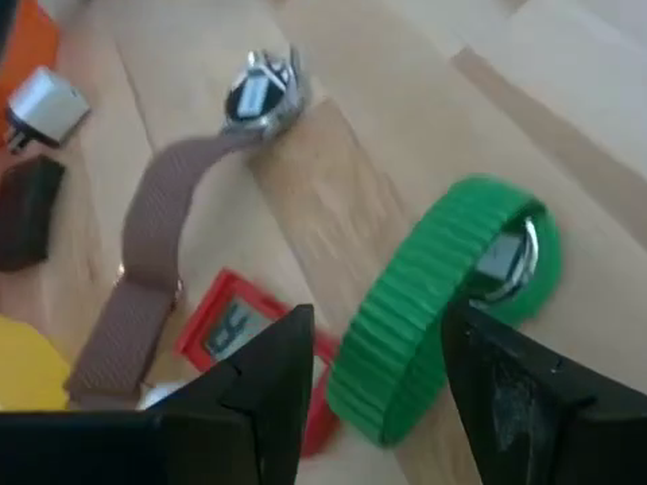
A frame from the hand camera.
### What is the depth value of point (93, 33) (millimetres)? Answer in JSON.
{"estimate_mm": 311}

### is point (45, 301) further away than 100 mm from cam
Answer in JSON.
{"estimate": true}

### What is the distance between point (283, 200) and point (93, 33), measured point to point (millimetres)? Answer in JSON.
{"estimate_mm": 235}

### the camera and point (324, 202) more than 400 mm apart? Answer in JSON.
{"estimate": false}

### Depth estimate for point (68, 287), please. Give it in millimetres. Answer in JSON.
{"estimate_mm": 224}

